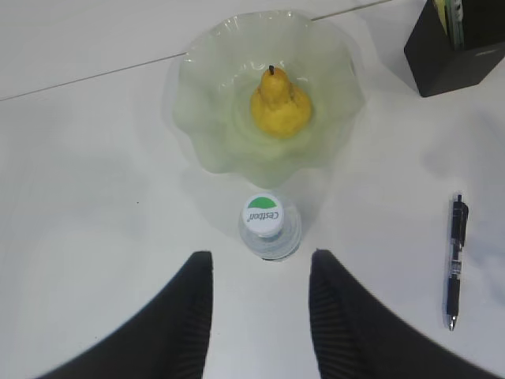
Prompt: Can you tell me which is farther away, the yellow pear or the bottle?
Response: the yellow pear

Prompt: Measure the width of the yellow pear from the image.
Response: ~0.070 m

Prompt: How far into the scene is the black pen holder, counting from the camera?
Response: ~0.419 m

